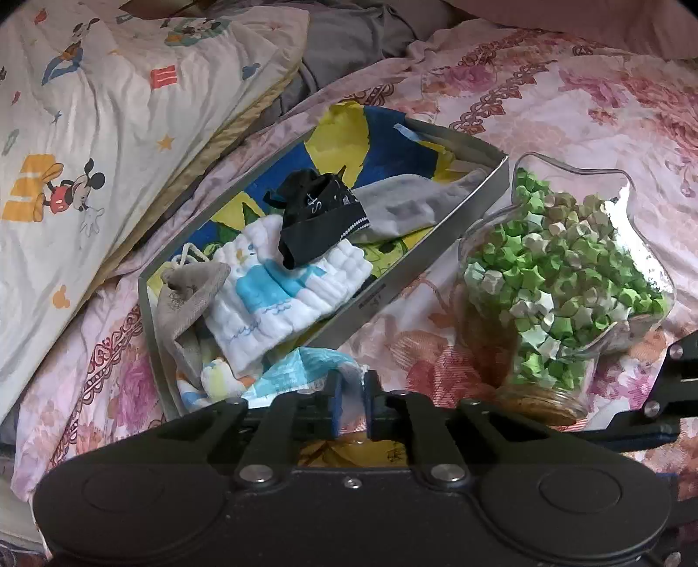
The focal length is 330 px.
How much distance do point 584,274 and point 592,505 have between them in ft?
0.484

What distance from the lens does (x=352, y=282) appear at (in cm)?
23.5

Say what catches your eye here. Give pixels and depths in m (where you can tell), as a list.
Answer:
- grey box (410, 279): 0.235 m
- pink floral bedspread (567, 109): 0.292 m
- cartoon-print quilt (87, 143)
- white-and-blue quilted cloth (284, 296): 0.221 m
- beige drawstring pouch (183, 296)
- blue-and-white wrapped pack (305, 370)

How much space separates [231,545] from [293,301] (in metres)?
0.186

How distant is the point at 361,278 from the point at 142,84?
42.7 centimetres

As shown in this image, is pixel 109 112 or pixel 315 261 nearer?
pixel 315 261

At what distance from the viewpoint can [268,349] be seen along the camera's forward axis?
8.30 inches

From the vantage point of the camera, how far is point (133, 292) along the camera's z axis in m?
0.390

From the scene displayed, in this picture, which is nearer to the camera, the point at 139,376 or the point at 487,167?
the point at 487,167

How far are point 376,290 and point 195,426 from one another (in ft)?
0.536

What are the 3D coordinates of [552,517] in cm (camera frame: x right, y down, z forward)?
(3.6, 3.9, 4.0)

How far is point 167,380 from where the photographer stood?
26.7cm

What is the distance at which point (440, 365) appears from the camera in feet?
0.671

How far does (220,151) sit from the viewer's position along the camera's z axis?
40.1 centimetres

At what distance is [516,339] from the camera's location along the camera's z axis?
0.164 meters

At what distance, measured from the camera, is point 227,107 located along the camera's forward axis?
37.4 centimetres

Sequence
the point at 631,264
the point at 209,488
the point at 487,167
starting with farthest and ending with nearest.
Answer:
the point at 487,167 → the point at 631,264 → the point at 209,488

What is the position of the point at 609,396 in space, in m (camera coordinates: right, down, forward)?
(0.166, 0.063, 0.153)
